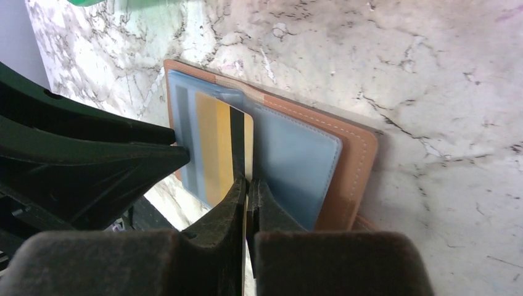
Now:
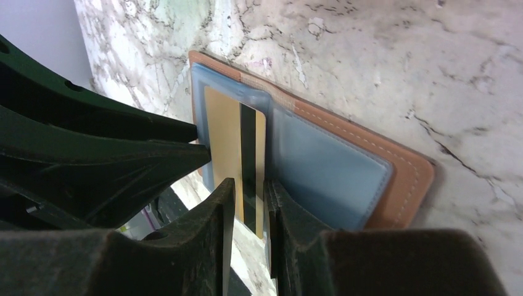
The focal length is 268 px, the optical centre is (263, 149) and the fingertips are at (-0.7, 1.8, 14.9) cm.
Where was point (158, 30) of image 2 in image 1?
[130, 43]
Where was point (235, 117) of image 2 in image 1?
[212, 115]
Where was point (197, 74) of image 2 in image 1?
[173, 79]
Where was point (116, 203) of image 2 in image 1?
[100, 205]
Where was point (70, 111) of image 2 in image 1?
[54, 118]
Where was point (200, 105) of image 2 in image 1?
[178, 109]
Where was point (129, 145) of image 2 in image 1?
[114, 147]
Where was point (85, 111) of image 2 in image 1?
[69, 118]
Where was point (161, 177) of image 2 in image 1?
[143, 179]
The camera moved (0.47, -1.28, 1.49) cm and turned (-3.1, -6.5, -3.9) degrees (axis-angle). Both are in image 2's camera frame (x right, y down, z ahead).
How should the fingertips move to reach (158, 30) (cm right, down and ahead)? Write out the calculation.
Match in image 1: (130, 43)
Lens distortion: small, but there's too little parallax to triangulate reliably
Estimated depth ~ 22.3 cm
Right of the camera = (x - centre x) * depth / focal length = (158 - 263) * 22.3 / 268 = -8.7 cm
Down from the camera = (y - centre y) * depth / focal length = (30 - 149) * 22.3 / 268 = -9.9 cm
Offset = (right, down, depth) - fingertips = (-8.7, -9.9, 22.3) - (-0.7, 1.8, 14.9) = (-8.0, -11.7, 7.4) cm
If I closed now, would that point be between the fingertips? no
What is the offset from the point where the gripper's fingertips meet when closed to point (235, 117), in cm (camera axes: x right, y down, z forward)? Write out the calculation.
Match in image 1: (212, 115)
Lens distortion: small
With the camera's turn undone = (212, 115) rotated by (3.1, 6.5, 3.9) degrees = (246, 98)
Shift in y = 98 - 117 = -19 px
Pixels from centre = 98 - 149 = -51 px
Depth = (focal length * move down - pixels from centre * move ahead) / shift = (268 * (-1.28) - (-51) * 1.49) / (-19) = (-343.04 - (-75.99)) / (-19) = -267.05 / (-19) = 14.1 cm
Right of the camera = (x - centre x) * depth / focal length = (235 - 263) * 14.1 / 268 = -1.5 cm
Down from the camera = (y - centre y) * depth / focal length = (117 - 149) * 14.1 / 268 = -1.7 cm
Offset = (right, down, depth) - fingertips = (-1.5, -1.7, 14.1) - (-0.7, 1.8, 14.9) = (-0.8, -3.5, -0.8) cm
If I closed now, would that point be between the fingertips? no
